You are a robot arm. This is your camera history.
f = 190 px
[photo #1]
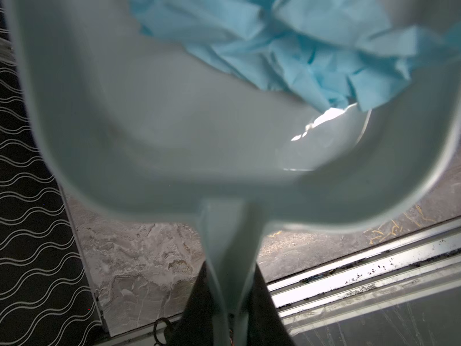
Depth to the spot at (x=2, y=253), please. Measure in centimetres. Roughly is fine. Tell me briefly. 39 cm from the camera.
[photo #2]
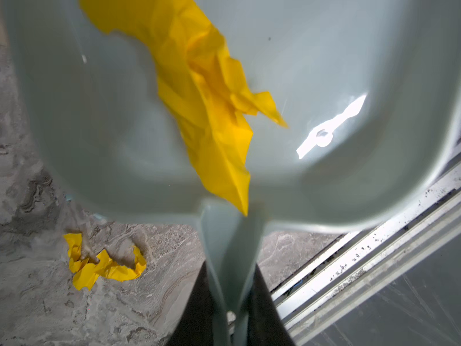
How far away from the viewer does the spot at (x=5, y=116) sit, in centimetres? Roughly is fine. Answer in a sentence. It's roughly 26 cm from the lens.
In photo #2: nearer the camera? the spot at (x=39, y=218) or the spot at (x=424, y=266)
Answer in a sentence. Pretty sure it's the spot at (x=424, y=266).
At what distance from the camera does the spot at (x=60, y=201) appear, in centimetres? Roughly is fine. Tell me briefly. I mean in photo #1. Looks like 51 cm.
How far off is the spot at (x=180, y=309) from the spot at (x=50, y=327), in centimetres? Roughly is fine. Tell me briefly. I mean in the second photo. Straight line: 23 cm.
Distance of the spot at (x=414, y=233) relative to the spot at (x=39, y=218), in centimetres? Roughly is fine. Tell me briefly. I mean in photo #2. Roughly 52 cm.
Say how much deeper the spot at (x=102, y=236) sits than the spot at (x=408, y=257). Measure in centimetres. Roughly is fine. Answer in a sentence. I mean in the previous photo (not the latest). It's 12 cm deeper.
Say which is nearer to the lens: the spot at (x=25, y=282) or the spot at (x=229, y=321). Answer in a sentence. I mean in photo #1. I'd say the spot at (x=229, y=321).
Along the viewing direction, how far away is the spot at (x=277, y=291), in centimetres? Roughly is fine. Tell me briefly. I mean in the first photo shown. Estimated at 37 cm.
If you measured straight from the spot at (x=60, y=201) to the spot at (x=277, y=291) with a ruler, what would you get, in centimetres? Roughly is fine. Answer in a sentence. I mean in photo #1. I'd say 57 cm.
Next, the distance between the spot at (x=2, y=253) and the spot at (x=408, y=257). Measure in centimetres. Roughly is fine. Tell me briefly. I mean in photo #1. approx 73 cm
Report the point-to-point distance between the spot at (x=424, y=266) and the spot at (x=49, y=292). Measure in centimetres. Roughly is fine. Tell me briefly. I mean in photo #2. Looks like 55 cm.
